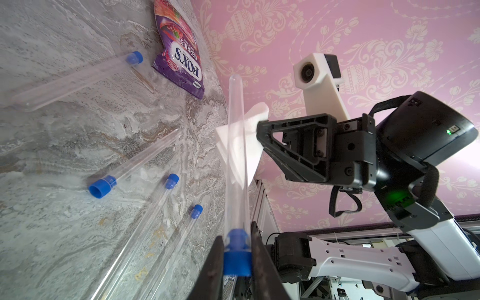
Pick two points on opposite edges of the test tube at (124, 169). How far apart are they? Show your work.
True size ≈ 15.5 cm
Opposite edges: (91, 194), (179, 131)
Apparent size = √((179 − 91)² + (194 − 131)²) = 108 px
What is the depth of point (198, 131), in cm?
36.9
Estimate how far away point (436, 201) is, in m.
0.205
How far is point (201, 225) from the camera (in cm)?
30.4
